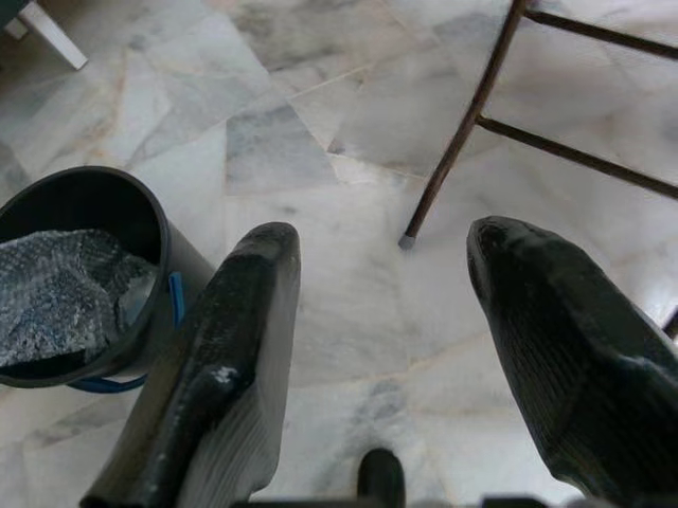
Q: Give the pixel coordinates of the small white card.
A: I don't see any small white card in this image.
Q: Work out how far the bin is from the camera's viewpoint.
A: Estimated at 0.549 metres.
